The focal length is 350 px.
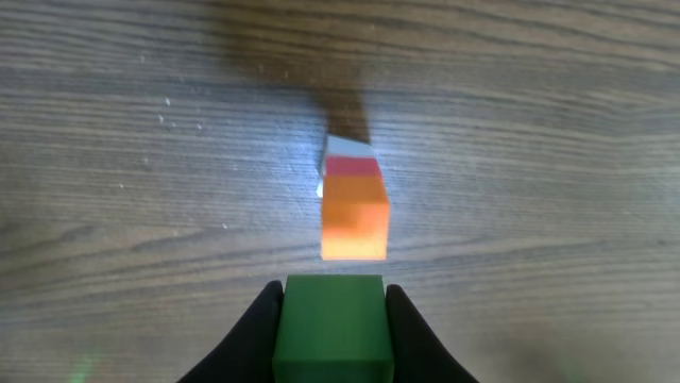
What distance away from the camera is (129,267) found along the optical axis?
0.759 feet

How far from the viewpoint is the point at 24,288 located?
0.774 feet

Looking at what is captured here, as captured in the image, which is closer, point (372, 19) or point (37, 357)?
point (372, 19)

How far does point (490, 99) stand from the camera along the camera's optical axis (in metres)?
0.19

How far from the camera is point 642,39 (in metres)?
0.18

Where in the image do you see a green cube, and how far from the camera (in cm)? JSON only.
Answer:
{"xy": [332, 330], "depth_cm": 7.7}

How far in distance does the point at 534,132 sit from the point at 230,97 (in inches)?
6.77

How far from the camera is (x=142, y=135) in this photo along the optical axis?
19.1 cm

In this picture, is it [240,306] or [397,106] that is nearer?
[397,106]

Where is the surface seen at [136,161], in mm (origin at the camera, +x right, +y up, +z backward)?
(-115, 20, -198)

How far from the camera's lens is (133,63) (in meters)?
0.17

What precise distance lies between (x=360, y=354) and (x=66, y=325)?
0.918 ft

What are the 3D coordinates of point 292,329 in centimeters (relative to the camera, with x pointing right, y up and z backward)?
(-1.0, -3.0, -7.7)

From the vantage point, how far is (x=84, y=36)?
169 millimetres

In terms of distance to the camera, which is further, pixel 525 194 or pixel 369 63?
pixel 525 194

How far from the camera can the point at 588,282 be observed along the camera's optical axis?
0.25 metres

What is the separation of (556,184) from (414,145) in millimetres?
95

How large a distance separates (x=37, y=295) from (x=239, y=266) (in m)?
0.14
